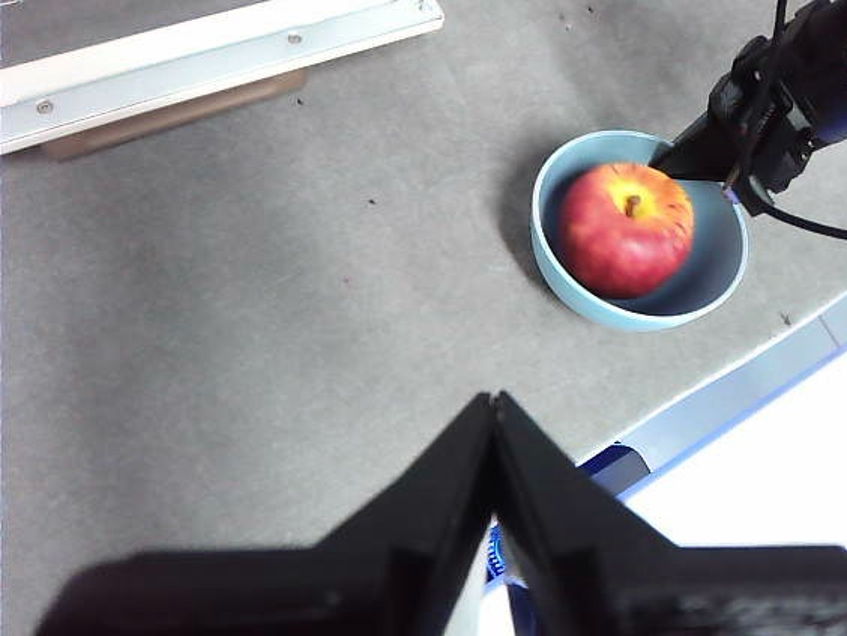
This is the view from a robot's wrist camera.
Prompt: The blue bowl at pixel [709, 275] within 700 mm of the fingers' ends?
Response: Yes.

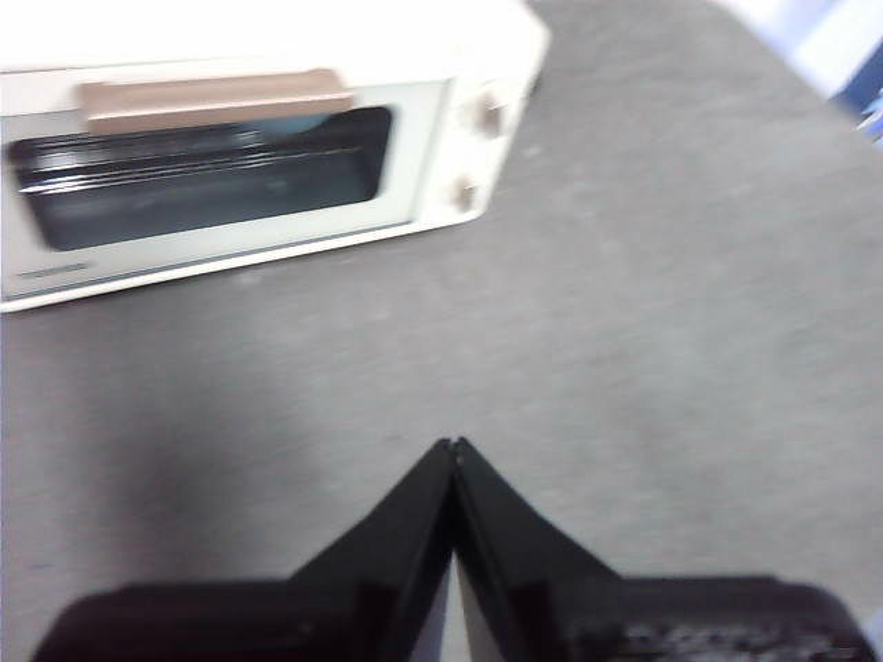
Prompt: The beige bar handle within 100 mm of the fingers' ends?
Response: No.

